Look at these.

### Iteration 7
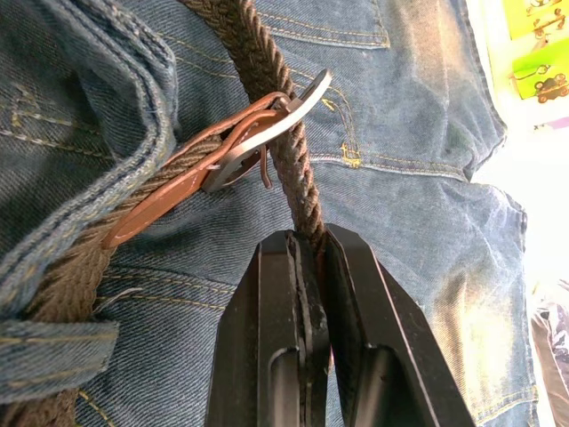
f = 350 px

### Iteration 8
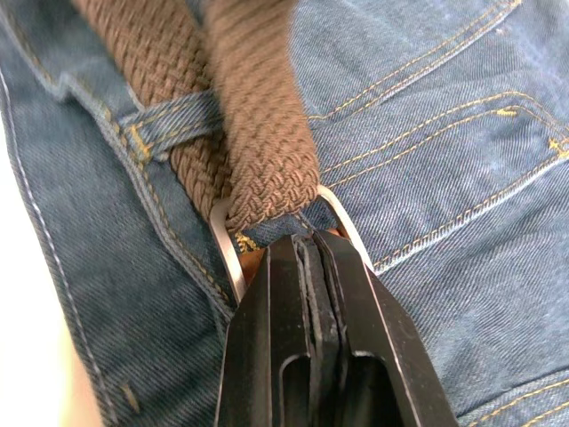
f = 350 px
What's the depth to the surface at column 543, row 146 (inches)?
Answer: 5.8 inches.
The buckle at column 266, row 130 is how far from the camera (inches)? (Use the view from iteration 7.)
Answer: 3.4 inches.
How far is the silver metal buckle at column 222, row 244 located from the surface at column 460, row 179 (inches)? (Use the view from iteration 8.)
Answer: 3.6 inches.
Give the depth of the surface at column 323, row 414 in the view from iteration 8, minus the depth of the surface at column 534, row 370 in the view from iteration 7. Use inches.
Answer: -14.1 inches.
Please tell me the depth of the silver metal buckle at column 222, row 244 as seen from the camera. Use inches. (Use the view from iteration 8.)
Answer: 3.7 inches.
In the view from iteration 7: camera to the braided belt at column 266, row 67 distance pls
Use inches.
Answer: 4.2 inches.
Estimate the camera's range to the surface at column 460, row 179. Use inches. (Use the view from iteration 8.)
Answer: 5.1 inches.
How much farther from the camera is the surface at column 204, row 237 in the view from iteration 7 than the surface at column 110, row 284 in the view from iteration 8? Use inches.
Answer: 1.2 inches.
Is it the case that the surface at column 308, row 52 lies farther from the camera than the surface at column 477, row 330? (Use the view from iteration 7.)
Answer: No.
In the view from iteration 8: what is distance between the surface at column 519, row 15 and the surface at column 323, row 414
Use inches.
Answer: 9.1 inches.
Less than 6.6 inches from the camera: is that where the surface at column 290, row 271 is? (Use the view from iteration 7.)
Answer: Yes.
